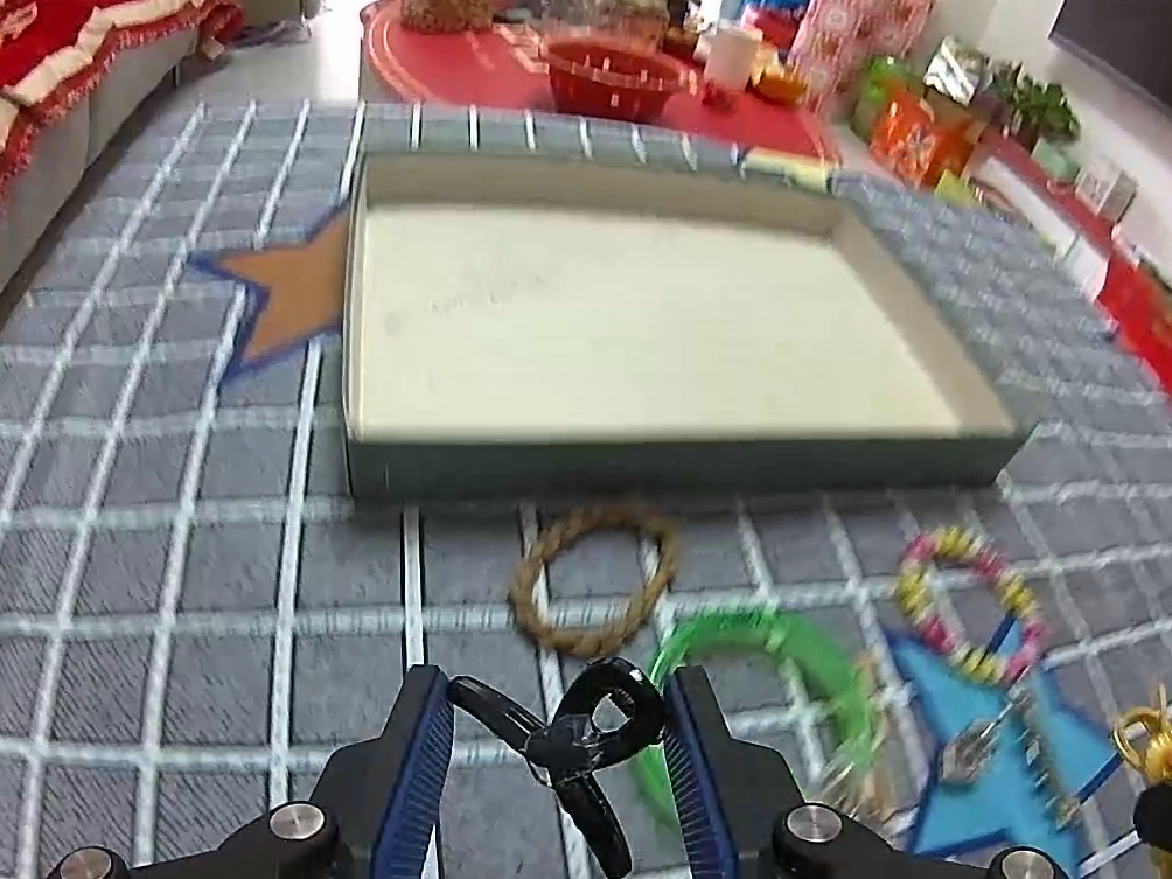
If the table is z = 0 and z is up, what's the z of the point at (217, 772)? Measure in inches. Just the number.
0.0

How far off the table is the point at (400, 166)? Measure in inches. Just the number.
0.9

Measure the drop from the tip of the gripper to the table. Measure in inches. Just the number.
2.9

